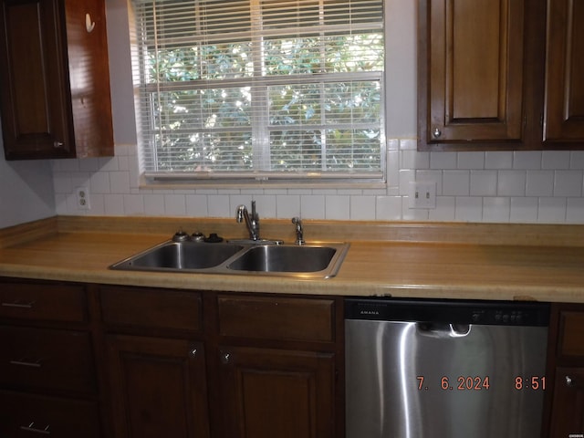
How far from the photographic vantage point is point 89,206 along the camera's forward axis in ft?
8.67

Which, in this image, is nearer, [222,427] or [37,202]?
[222,427]

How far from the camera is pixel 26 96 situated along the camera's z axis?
7.50ft

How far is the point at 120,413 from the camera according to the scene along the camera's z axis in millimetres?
1989

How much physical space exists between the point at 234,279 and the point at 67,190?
1.38 m

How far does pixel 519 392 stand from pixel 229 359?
98 centimetres

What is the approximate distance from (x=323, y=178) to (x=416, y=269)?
74 centimetres

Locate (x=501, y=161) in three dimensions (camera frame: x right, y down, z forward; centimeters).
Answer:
(89, -24, 215)

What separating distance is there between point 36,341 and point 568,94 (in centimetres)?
221

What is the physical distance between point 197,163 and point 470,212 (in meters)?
1.32

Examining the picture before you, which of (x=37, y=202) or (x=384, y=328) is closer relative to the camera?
(x=384, y=328)

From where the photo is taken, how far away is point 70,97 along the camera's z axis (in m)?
2.23

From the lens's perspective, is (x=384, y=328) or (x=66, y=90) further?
(x=66, y=90)

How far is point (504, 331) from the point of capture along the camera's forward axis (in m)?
1.62

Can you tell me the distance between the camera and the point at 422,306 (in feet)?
5.40

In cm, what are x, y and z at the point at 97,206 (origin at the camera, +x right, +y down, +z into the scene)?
(-102, -6, 264)

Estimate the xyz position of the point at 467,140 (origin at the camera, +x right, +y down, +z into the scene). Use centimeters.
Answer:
(64, -29, 185)

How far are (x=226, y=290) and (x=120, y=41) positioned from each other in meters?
1.45

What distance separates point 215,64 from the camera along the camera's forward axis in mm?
2432

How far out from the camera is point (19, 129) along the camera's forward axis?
2326 mm

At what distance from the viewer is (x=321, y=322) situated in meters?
1.72
